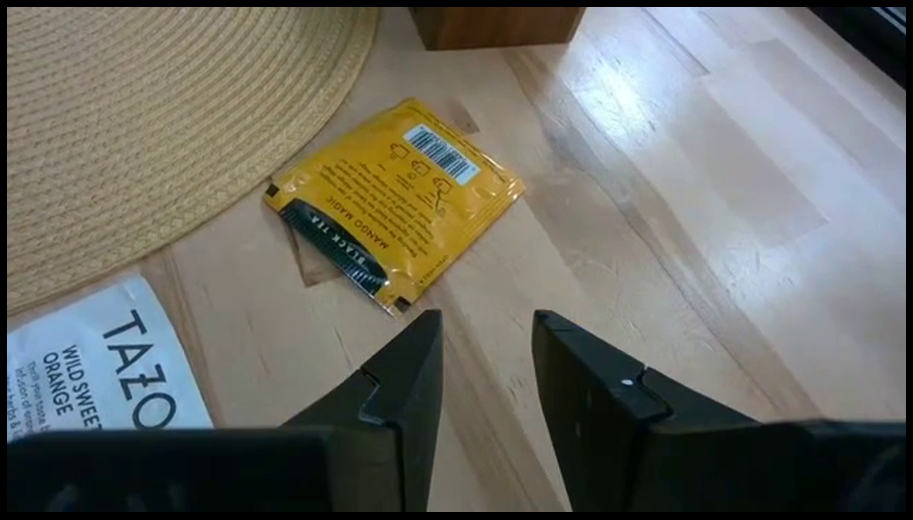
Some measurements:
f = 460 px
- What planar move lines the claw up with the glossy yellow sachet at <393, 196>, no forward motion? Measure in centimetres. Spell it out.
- Left three centimetres, up two centimetres
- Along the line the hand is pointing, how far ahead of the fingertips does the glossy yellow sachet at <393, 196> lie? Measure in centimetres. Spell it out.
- Six centimetres
